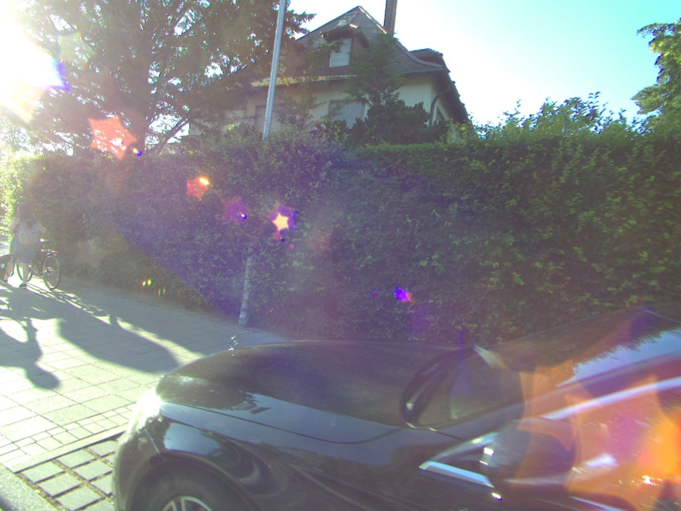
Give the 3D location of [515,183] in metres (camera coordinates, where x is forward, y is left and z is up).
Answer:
(4.95, -2.00, 0.79)

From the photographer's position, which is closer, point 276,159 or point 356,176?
point 276,159

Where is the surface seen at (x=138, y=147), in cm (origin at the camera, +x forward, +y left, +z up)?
(1377, 670, 344)

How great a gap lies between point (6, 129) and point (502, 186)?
4042 cm

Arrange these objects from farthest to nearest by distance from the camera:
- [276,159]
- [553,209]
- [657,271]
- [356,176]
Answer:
[356,176], [276,159], [553,209], [657,271]

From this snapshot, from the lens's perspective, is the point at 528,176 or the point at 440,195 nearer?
the point at 528,176

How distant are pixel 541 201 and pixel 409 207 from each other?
156cm

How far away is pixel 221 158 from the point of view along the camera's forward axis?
283 inches

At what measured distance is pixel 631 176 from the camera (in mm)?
4429

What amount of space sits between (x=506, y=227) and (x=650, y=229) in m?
1.32

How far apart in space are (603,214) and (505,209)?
946mm

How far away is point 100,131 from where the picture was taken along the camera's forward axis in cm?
1129

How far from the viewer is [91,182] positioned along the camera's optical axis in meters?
9.07

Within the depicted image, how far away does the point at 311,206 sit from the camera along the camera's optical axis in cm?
654

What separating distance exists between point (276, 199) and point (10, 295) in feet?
17.4

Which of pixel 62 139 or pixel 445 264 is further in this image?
pixel 62 139

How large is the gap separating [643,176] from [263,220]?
486 centimetres

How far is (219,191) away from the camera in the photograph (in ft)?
23.6

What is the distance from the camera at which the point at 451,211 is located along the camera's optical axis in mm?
5036

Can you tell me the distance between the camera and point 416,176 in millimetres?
5573

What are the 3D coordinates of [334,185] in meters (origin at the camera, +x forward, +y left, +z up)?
(6.28, 0.09, 1.00)

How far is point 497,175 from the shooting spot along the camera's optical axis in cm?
502

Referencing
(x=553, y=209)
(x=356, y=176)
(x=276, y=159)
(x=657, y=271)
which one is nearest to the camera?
(x=657, y=271)
